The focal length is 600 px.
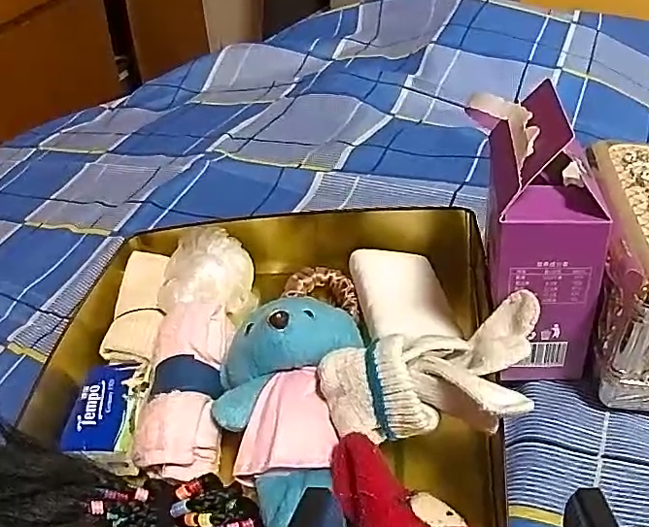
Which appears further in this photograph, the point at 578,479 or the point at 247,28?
the point at 247,28

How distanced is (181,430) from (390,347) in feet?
0.409

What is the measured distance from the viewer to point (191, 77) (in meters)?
0.907

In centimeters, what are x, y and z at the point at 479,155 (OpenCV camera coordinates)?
(15.3, -11.2, 58.5)

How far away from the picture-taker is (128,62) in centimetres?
133.1

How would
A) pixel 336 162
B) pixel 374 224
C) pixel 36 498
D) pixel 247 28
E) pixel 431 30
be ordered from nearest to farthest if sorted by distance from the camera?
pixel 36 498, pixel 374 224, pixel 336 162, pixel 431 30, pixel 247 28

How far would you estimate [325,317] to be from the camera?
33.9cm

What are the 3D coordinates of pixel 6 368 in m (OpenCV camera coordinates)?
(-0.270, 0.076, 0.444)

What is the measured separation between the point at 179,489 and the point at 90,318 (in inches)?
7.00

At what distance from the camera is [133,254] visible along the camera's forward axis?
0.463m

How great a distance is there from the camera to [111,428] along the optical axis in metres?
0.336

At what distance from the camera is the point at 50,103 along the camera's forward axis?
1134 millimetres

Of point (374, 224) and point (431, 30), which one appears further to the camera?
point (431, 30)

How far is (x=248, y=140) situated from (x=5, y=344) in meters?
0.357

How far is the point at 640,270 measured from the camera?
27.6cm

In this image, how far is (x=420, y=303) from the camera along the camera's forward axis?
38.2 centimetres

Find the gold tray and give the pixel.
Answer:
(480,286)

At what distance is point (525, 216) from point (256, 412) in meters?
0.174
